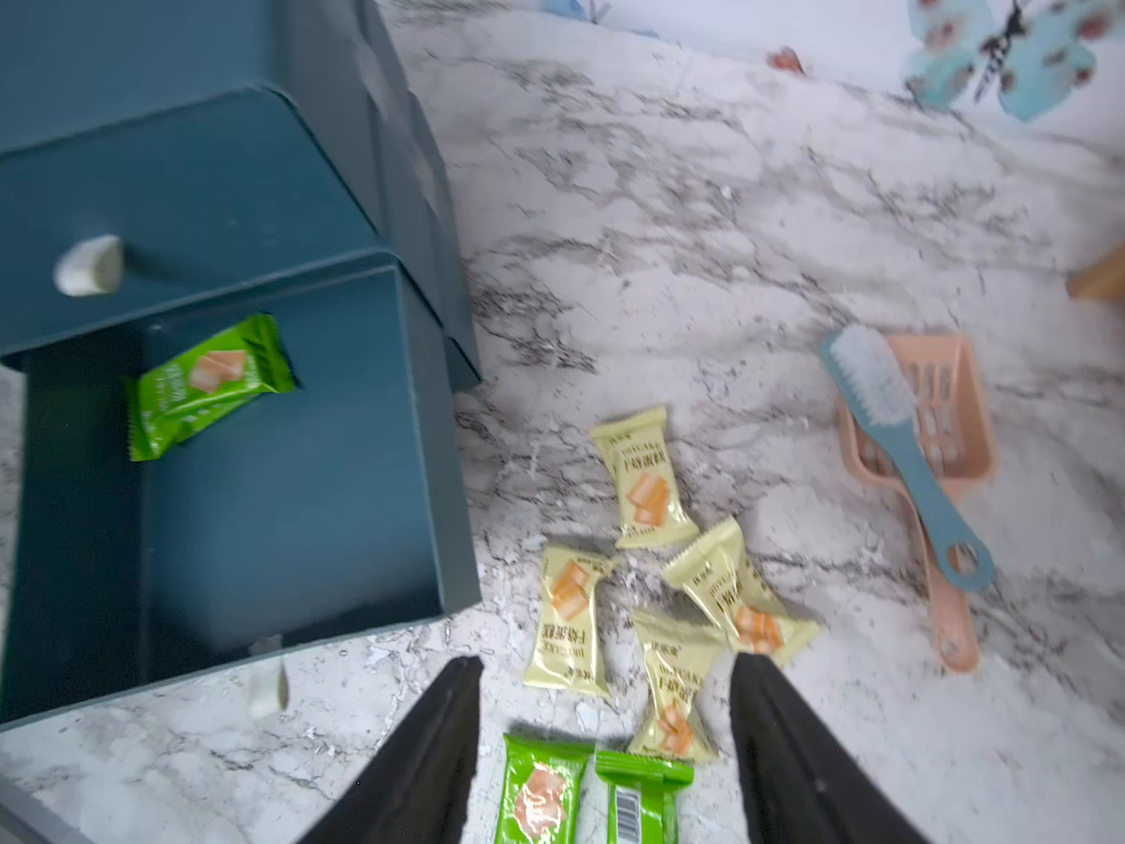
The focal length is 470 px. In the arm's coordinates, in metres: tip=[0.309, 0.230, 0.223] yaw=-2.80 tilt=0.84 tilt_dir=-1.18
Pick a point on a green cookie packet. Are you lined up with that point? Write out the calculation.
Green cookie packet: pixel (546, 766)
Spot straight below the gripper: (612, 642)
Error right in the image ≈ -0.036 m
Error up in the image ≈ -0.060 m
Image right, in the arm's axes = (cos(yaw), sin(yaw)) = (cos(-2.80), sin(-2.80)) = (-0.942, -0.335)
Image up, in the arm's axes = (-sin(yaw), cos(yaw)) = (0.335, -0.942)
Move = error right × image right + error up × image up = -0.036 × (-0.942, -0.335) + (-0.060) × (0.335, -0.942) = (0.014, 0.069) m
Goal = tip + move = (0.309, 0.230) + (0.014, 0.069) = (0.323, 0.299) m
Length of the move = √(0.014² + 0.069²) = 0.070 m
Lined up (within 0.02 m)? 0.070 ≥ 0.02, so no
